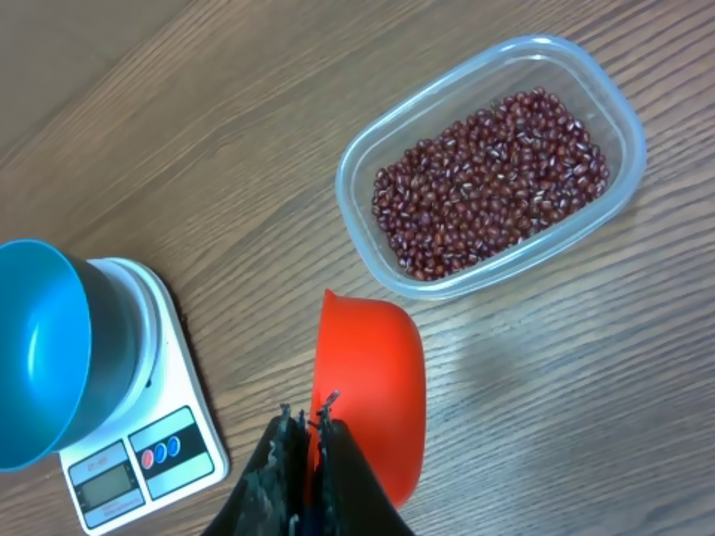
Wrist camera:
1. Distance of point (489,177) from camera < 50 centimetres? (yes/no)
Yes
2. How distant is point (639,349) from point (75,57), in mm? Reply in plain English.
The distance separating point (75,57) and point (639,349) is roughly 556 millimetres.
